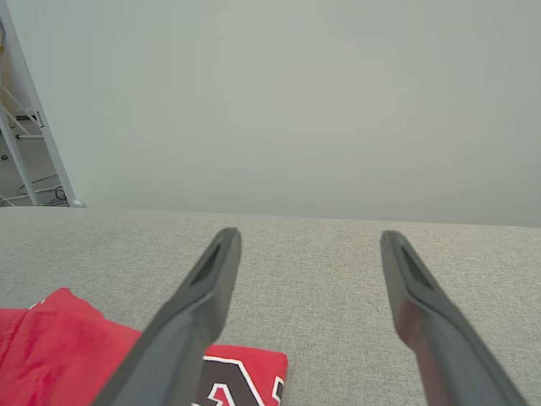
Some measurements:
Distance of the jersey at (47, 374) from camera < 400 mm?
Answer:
Yep.
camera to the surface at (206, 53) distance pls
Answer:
Approximately 63.2 cm.
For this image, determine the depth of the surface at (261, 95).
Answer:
Approximately 63.7 cm.
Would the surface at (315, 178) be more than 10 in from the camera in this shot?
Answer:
Yep.
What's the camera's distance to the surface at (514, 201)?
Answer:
Approximately 59.2 cm.
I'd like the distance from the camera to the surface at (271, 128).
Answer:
Approximately 66.0 cm.
